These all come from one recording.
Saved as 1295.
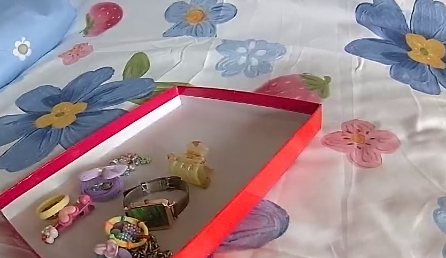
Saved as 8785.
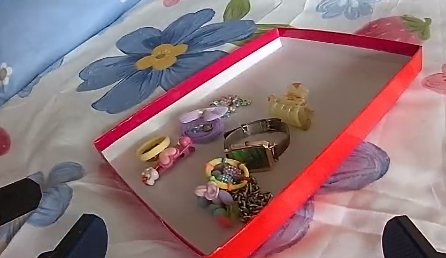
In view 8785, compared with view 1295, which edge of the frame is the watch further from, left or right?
left

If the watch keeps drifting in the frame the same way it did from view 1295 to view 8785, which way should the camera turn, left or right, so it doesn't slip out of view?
right

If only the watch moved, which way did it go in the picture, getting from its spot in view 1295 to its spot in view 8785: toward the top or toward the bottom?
toward the top

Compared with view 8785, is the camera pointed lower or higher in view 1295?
higher

